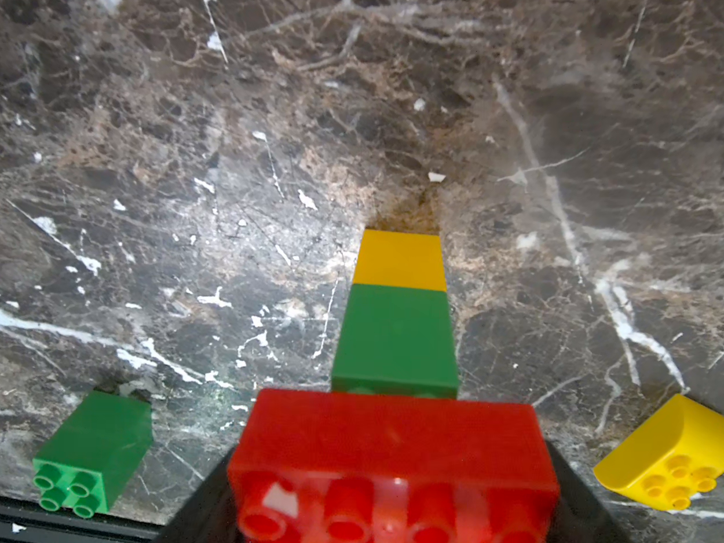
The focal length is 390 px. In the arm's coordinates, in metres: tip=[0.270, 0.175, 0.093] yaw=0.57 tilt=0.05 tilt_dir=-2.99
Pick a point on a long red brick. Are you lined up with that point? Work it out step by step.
Long red brick: pixel (393, 455)
Going straight down, the gripper lands at: (393, 463)
Error right in the picture ≈ 0.000 m
Error up in the picture ≈ 0.019 m
Picture right, in the arm's axes = (cos(yaw), sin(yaw)) = (cos(0.57), sin(0.57)) = (0.842, 0.540)
Picture up, in the arm's axes = (-sin(yaw), cos(yaw)) = (-0.540, 0.842)
Move = error right · picture right + error up · picture up = 0.000 · (0.842, 0.540) + 0.019 · (-0.540, 0.842) = (-0.010, 0.016) m
Goal = tip + move = (0.270, 0.175) + (-0.010, 0.016) = (0.260, 0.191) m
Distance to move = √((-0.010)² + 0.016²) = 0.019 m
Lined up (within 0.02 m)? 0.019 < 0.02, so yes
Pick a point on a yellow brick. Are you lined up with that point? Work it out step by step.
Yellow brick: pixel (399, 260)
Going straight down, the gripper lands at: (393, 463)
Error right in the picture ≈ -0.001 m
Error up in the picture ≈ 0.021 m
Picture right, in the arm's axes = (cos(yaw), sin(yaw)) = (cos(0.57), sin(0.57)) = (0.842, 0.540)
Picture up, in the arm's axes = (-sin(yaw), cos(yaw)) = (-0.540, 0.842)
Move = error right · picture right + error up · picture up = -0.001 · (0.842, 0.540) + 0.021 · (-0.540, 0.842) = (-0.012, 0.017) m
Goal = tip + move = (0.270, 0.175) + (-0.012, 0.017) = (0.258, 0.192) m
Distance to move = √((-0.012)² + 0.017²) = 0.021 m
Lined up (within 0.02 m)? 0.021 ≥ 0.02, so no
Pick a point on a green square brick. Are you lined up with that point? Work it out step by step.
Green square brick: pixel (93, 449)
Going straight down, the gripper lands at: (393, 463)
Error right in the picture ≈ -0.147 m
Error up in the picture ≈ -0.078 m, ignoring height (the point only appears above the landing spot because of the viewpoint)
Picture right, in the arm's axes = (cos(yaw), sin(yaw)) = (cos(0.57), sin(0.57)) = (0.842, 0.540)
Picture up, in the arm's axes = (-sin(yaw), cos(yaw)) = (-0.540, 0.842)
Move = error right · picture right + error up · picture up = -0.147 · (0.842, 0.540) + (-0.078) · (-0.540, 0.842) = (-0.082, -0.145) m
Goal = tip + move = (0.270, 0.175) + (-0.082, -0.145) = (0.188, 0.030) m
Distance to move = √((-0.082)² + (-0.145)²) = 0.167 m
Lined up (within 0.02 m)? 0.167 ≥ 0.02, so no
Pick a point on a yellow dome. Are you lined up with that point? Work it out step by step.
Yellow dome: pixel (669, 459)
Going straight down, the gripper lands at: (393, 463)
Error right in the picture ≈ 0.128 m
Error up in the picture ≈ -0.080 m
Picture right, in the arm's axes = (cos(yaw), sin(yaw)) = (cos(0.57), sin(0.57)) = (0.842, 0.540)
Picture up, in the arm's axes = (-sin(yaw), cos(yaw)) = (-0.540, 0.842)
Move = error right · picture right + error up · picture up = 0.128 · (0.842, 0.540) + (-0.080) · (-0.540, 0.842) = (0.151, 0.002) m
Goal = tip + move = (0.270, 0.175) + (0.151, 0.002) = (0.421, 0.177) m
Distance to move = √(0.151² + 0.002²) = 0.151 m
Lined up (within 0.02 m)? 0.151 ≥ 0.02, so no
